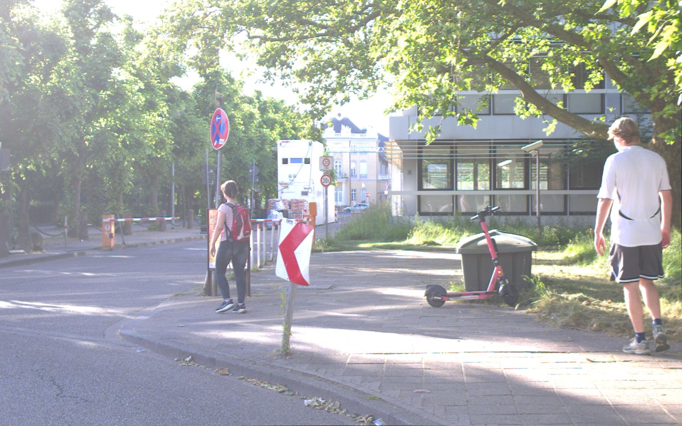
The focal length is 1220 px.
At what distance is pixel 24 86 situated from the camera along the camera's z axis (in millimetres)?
40206

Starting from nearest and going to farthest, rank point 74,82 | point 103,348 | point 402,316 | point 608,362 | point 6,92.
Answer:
point 608,362
point 103,348
point 402,316
point 6,92
point 74,82

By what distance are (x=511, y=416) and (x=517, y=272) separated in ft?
26.4

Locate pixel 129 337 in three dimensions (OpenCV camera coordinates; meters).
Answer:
(-2.21, 1.35, 12.81)

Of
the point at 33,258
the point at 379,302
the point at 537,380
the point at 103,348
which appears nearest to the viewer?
the point at 537,380

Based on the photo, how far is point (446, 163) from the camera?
45.7m

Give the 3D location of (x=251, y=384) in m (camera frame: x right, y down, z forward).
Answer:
(-0.69, 1.38, 9.60)

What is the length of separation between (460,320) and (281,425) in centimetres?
594

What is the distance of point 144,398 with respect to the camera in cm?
902

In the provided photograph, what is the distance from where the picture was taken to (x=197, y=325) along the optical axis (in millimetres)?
13826

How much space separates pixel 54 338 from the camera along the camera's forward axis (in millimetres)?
12985

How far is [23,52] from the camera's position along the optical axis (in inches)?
1346

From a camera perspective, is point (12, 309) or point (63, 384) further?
point (12, 309)

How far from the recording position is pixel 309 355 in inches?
414

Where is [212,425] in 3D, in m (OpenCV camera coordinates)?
(-0.84, 1.43, 8.09)

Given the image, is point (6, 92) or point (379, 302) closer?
point (379, 302)

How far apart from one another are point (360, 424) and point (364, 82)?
80.4 feet

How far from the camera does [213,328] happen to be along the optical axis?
13.2 m

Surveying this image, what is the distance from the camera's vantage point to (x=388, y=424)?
7682 mm

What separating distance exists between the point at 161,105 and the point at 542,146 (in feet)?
70.4

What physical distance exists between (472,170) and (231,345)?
35.1 m

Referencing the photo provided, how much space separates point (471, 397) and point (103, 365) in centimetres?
387

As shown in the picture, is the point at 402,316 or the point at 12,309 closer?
the point at 402,316
